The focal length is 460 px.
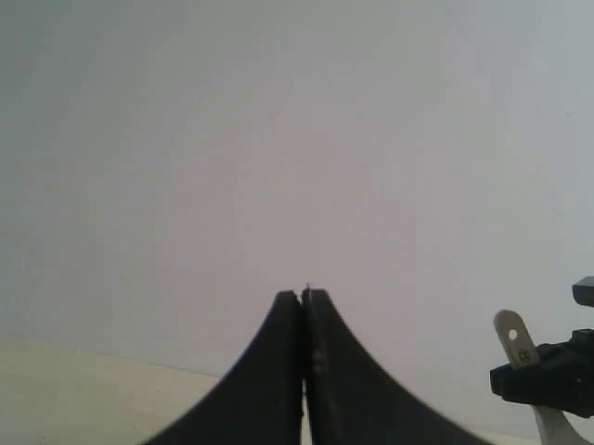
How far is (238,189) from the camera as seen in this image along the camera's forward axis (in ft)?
2.119

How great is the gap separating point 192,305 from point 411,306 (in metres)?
0.340

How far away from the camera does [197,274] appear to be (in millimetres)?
662

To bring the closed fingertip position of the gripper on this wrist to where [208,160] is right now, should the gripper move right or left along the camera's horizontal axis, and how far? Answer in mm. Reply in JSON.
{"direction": "left", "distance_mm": 122}

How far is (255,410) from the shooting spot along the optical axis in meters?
0.067

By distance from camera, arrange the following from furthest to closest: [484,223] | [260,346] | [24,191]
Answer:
[484,223], [24,191], [260,346]

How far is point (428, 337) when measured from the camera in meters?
0.739

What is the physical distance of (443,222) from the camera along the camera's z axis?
2.310 feet

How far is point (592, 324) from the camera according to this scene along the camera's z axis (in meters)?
0.720

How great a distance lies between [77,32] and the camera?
58.2cm

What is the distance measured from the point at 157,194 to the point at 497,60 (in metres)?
0.523

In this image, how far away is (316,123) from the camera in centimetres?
64.7

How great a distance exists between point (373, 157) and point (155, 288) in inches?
14.53

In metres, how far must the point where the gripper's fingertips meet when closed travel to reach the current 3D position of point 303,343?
0.025

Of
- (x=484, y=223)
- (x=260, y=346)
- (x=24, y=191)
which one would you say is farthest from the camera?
(x=484, y=223)

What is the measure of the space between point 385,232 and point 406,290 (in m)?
0.103

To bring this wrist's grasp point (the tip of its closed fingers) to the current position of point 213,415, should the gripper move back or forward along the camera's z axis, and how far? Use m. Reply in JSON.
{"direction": "back", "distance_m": 0.054}

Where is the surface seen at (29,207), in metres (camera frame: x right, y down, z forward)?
(-0.355, 0.007, 0.616)

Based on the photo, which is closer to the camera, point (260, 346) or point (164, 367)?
point (260, 346)

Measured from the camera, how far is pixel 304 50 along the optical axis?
62.6 centimetres

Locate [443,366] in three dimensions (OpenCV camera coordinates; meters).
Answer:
(0.241, 0.269, 0.750)

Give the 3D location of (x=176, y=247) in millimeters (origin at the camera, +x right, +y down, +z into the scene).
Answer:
(-168, 65, 649)

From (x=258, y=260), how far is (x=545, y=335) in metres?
0.480

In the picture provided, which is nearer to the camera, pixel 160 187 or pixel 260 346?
pixel 260 346

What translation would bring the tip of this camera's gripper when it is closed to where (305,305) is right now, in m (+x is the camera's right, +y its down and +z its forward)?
(0.001, -0.008, -0.014)

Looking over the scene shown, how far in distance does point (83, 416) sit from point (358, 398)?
1.845 ft

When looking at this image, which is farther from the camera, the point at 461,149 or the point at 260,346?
the point at 461,149
